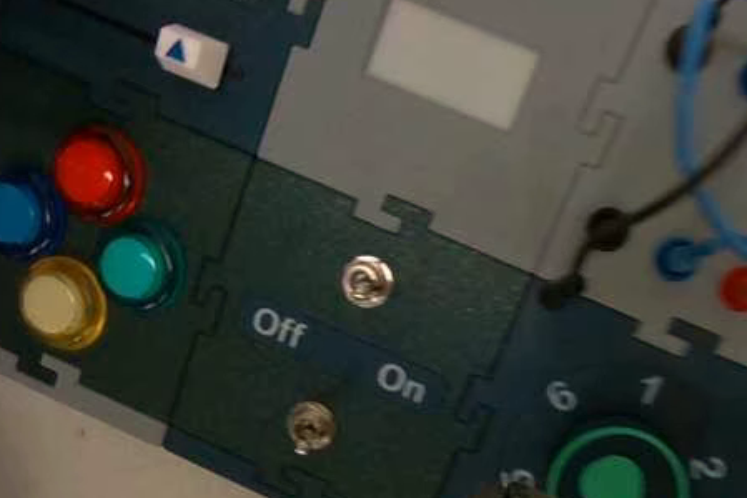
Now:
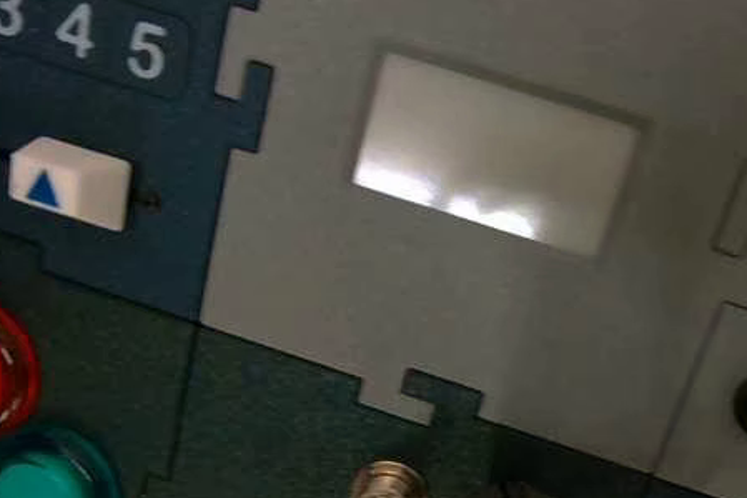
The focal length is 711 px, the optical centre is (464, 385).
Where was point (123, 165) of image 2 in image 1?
[225, 46]
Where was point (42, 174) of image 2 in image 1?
[177, 41]
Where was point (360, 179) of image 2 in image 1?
[370, 70]
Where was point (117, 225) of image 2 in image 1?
[214, 85]
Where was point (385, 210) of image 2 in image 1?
[384, 91]
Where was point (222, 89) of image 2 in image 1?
[291, 8]
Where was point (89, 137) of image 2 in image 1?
[204, 28]
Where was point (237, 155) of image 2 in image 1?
[295, 49]
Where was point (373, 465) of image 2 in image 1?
[358, 259]
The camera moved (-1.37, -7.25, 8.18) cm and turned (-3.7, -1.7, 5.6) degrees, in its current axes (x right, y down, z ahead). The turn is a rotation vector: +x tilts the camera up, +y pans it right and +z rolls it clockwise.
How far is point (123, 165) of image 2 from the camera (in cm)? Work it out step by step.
In image 1: (225, 46)
Lens distortion: small
With the camera's turn undone = (225, 46) rotated by (3.7, 1.7, -5.6) degrees = (206, 17)
Parallax in y = 17 - 165 = -148 px
Pixels from centre = 17 - 385 = -368 px
Depth = (focal length * move down - pixels from centre * move ahead) / parallax = (711 * (-7.25) - (-368) * 8.18) / (-148) = (-5154.75 - (-3010.24)) / (-148) = -2144.51 / (-148) = 14.5 cm
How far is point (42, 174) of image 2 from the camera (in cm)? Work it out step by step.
In image 1: (177, 41)
Lens distortion: small
With the camera's turn undone = (177, 41) rotated by (3.7, 1.7, -5.6) degrees = (157, 17)
Parallax in y = 17 - 174 = -157 px
Pixels from centre = 17 - 385 = -368 px
Depth = (focal length * move down - pixels from centre * move ahead) / parallax = (711 * (-7.25) - (-368) * 8.18) / (-157) = (-5154.75 - (-3010.24)) / (-157) = -2144.51 / (-157) = 13.7 cm
